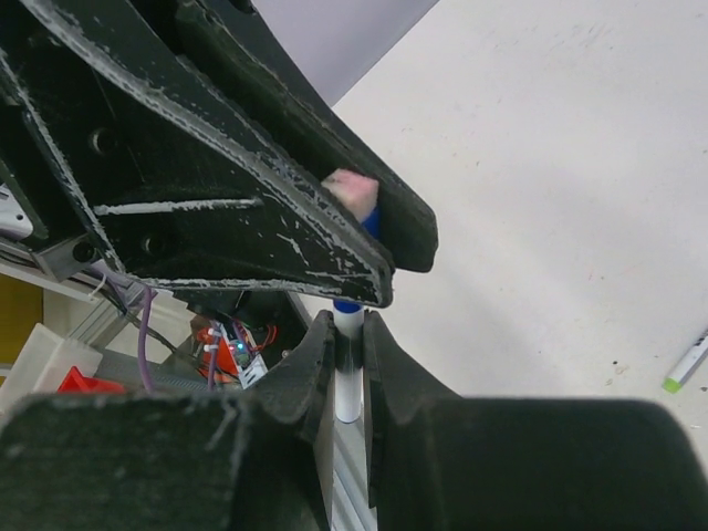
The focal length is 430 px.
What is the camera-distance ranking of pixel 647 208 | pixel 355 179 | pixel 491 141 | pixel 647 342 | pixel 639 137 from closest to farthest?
pixel 355 179 → pixel 647 342 → pixel 647 208 → pixel 639 137 → pixel 491 141

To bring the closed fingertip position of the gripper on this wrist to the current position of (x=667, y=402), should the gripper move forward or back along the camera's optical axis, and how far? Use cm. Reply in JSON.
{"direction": "forward", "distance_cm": 17.1}

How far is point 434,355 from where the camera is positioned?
16.97 inches

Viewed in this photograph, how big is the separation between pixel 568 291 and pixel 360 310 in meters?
0.327

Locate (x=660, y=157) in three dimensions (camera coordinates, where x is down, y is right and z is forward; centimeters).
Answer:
(-10.3, 28.4, 39.6)

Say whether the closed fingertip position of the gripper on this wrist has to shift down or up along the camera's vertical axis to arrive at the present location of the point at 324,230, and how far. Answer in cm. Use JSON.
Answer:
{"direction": "up", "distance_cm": 2.6}

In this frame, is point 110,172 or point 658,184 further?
point 658,184

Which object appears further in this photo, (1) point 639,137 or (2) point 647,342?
(1) point 639,137

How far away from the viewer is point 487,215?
0.466 meters

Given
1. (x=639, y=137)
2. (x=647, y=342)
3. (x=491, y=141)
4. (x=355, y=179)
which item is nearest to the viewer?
(x=355, y=179)

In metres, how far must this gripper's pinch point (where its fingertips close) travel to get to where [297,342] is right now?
0.388

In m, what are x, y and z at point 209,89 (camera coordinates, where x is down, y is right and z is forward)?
(-0.038, -0.031, 0.090)

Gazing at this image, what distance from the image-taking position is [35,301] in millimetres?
2601

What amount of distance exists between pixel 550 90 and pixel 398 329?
32.4 centimetres

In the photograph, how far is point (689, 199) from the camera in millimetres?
369

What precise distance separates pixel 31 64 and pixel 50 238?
0.046 metres

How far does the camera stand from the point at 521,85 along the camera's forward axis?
51.5cm

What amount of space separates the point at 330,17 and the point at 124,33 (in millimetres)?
693

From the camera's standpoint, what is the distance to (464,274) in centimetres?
45.1

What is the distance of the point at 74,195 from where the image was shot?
0.363 ft

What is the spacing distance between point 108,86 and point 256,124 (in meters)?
0.041

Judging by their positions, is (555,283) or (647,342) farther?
(555,283)

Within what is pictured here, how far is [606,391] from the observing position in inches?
13.50

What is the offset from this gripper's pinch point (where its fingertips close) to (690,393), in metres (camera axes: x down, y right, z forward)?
(0.075, 0.249, 0.166)

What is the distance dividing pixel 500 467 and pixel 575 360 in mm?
383

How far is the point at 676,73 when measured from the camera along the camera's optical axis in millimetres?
422

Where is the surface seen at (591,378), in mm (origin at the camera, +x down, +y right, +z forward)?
(91, 194, 352)
